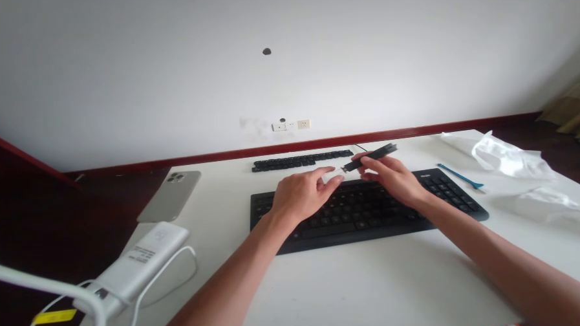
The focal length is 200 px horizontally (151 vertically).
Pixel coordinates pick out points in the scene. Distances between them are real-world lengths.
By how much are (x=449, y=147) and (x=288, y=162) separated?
0.435 m

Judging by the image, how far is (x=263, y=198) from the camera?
441 mm

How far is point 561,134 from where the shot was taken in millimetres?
1405

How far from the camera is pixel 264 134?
4.700 feet

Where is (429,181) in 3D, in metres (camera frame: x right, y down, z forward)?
(0.295, 0.050, 0.419)

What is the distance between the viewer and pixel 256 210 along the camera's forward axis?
0.427 metres

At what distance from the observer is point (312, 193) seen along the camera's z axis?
0.341 meters

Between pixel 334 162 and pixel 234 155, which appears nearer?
pixel 334 162

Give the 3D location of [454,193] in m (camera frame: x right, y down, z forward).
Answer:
(0.324, 0.078, 0.392)

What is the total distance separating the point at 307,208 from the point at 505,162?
0.493 metres

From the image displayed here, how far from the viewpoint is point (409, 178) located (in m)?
0.320

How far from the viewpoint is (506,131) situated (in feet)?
5.552

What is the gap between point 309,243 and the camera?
35.6cm

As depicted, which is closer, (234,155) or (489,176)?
(489,176)

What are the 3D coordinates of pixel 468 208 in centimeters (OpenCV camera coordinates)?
(32.4, 10.8, 36.3)

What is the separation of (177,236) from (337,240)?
277 millimetres

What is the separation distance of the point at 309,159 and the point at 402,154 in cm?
25.1

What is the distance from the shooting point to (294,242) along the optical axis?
14.18 inches

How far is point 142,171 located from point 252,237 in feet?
5.656

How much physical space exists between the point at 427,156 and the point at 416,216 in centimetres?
23.7
